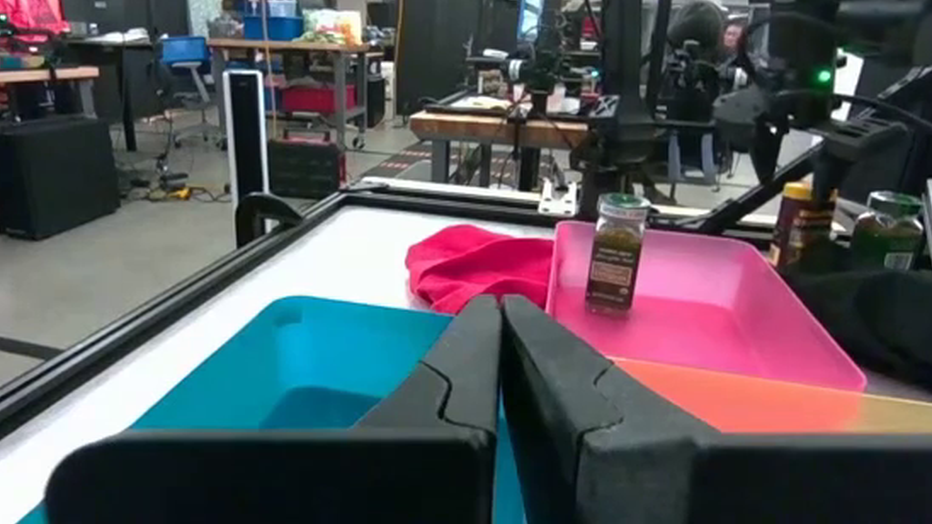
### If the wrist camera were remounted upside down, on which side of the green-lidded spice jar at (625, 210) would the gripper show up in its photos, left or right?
right

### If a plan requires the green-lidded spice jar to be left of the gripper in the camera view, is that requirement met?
no

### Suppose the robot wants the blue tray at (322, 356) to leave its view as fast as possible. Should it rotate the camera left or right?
right

